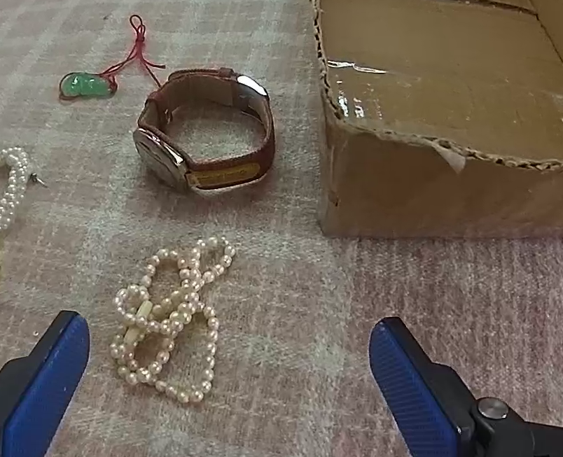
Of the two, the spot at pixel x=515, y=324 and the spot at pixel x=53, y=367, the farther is the spot at pixel x=515, y=324.
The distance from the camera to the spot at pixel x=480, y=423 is 2.7 in.
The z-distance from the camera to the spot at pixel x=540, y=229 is 5.9 in.
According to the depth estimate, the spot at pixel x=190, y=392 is 5.4 in from the camera.
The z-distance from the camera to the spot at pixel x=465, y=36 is 8.4 in.
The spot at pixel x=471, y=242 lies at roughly 6.5 in from the camera.
